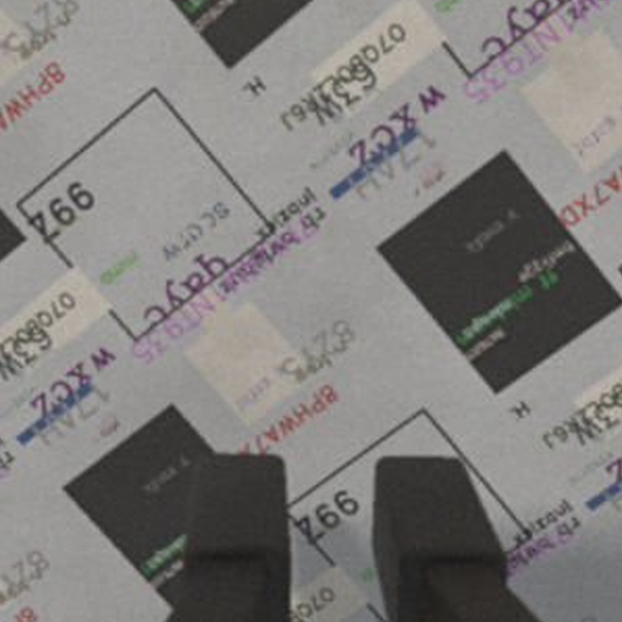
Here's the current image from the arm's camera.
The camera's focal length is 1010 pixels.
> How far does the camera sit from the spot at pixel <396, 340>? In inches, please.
7.5 in from the camera.
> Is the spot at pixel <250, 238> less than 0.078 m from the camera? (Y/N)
N
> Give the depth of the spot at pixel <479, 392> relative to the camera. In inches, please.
About 7.6 in.
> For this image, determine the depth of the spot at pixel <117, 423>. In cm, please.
Looks like 19.5 cm.
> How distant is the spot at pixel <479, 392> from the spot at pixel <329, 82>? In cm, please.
roughly 6.4 cm
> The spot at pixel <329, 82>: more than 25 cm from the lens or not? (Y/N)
N
